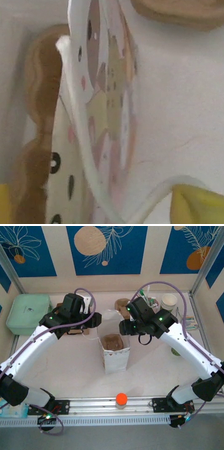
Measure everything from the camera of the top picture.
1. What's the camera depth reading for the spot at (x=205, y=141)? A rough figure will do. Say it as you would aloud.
fourteen inches
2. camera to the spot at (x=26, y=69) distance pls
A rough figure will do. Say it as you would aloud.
thirteen inches
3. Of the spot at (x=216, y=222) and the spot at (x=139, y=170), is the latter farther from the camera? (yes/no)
yes
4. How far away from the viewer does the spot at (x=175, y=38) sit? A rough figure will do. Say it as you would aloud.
fourteen inches
